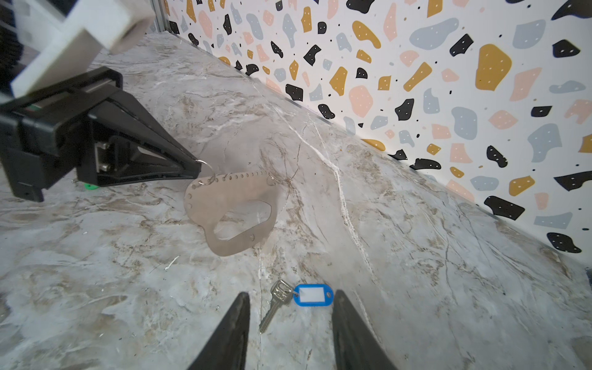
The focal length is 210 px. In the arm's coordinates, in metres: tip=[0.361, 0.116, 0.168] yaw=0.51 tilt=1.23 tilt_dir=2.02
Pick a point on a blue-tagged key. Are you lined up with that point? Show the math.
Blue-tagged key: pixel (311, 294)
Going straight down, the gripper lands at: (263, 350)
Error right in the image ≈ 0.053 m
Error up in the image ≈ 0.049 m
Image right, in the arm's axes = (cos(yaw), sin(yaw)) = (cos(0.51), sin(0.51)) = (0.873, 0.488)
Image up, in the arm's axes = (-sin(yaw), cos(yaw)) = (-0.488, 0.873)
Move = error right * image right + error up * image up = 0.053 * (0.873, 0.488) + 0.049 * (-0.488, 0.873) = (0.022, 0.069) m
New position = tip + move = (0.361, 0.116) + (0.022, 0.069) = (0.383, 0.185) m
Length of the move = sqrt(0.022^2 + 0.069^2) = 0.072 m
Lined up (within 0.02 m)? 0.072 >= 0.02, so no
